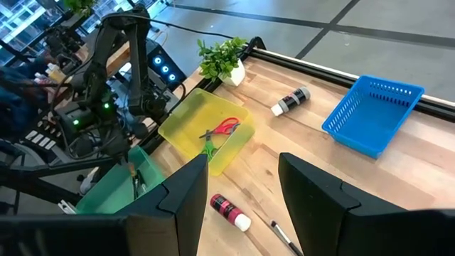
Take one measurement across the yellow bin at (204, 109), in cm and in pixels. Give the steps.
True span ~ 20.7 cm
Opposite edges: (185, 156), (230, 102)
Span in pixels = sqrt((230 - 185)**2 + (156 - 102)**2) = 70 px
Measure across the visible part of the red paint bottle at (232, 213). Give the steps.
True span ~ 10.3 cm
Opposite edges: (212, 196), (248, 227)
Span in pixels = sqrt((248 - 212)**2 + (227 - 196)**2) = 48 px
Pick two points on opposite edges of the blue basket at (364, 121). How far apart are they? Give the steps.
True span ~ 15.6 cm
Opposite edges: (347, 145), (393, 81)
Span in pixels = sqrt((393 - 347)**2 + (145 - 81)**2) = 79 px
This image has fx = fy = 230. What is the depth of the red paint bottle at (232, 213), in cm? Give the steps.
Distance = focal length * true span / span in pixels = 230 * 10.3 / 48 = 49.4 cm
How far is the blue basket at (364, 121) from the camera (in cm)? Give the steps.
Distance = focal length * true span / span in pixels = 230 * 15.6 / 79 = 45.4 cm
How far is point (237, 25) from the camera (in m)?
2.76
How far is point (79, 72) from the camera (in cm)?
56.0
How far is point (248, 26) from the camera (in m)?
2.62
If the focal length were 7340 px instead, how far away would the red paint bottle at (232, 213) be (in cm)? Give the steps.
Distance = focal length * true span / span in pixels = 7340 * 10.3 / 48 = 1575.0 cm
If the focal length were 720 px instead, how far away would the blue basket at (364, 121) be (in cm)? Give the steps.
Distance = focal length * true span / span in pixels = 720 * 15.6 / 79 = 142.2 cm
